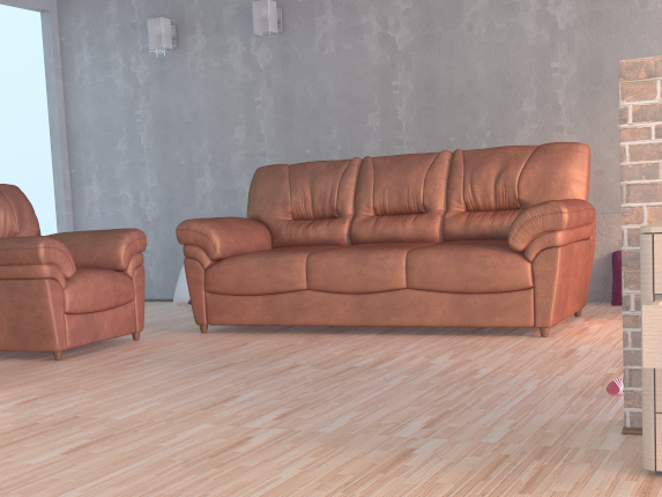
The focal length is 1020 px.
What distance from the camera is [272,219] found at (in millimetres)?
6335

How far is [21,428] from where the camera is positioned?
134 inches

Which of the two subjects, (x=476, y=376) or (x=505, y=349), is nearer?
(x=476, y=376)

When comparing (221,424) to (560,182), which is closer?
(221,424)

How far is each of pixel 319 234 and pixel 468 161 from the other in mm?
947

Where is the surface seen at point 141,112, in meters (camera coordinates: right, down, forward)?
(-1.47, -1.05, 7.92)

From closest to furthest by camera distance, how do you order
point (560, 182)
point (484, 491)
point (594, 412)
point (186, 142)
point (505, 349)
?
point (484, 491) < point (594, 412) < point (505, 349) < point (560, 182) < point (186, 142)

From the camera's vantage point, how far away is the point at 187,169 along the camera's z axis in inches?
307

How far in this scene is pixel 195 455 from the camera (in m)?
2.93

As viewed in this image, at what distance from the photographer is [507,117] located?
6.80 metres

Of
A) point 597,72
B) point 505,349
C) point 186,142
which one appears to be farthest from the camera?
point 186,142

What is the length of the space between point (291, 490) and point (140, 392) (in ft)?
5.27

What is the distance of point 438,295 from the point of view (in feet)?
17.2

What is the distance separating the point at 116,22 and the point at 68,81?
2.09 ft

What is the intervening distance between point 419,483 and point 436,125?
467 cm

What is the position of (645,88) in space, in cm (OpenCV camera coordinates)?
(86, -44, 295)

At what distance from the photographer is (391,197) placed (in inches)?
238

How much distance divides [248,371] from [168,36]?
397cm

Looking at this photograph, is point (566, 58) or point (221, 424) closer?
point (221, 424)

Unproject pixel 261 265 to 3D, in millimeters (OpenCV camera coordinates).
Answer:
(-380, 92, 5599)

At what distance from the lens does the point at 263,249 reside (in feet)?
20.3

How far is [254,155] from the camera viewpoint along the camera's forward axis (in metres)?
7.55

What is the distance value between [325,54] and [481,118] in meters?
1.21
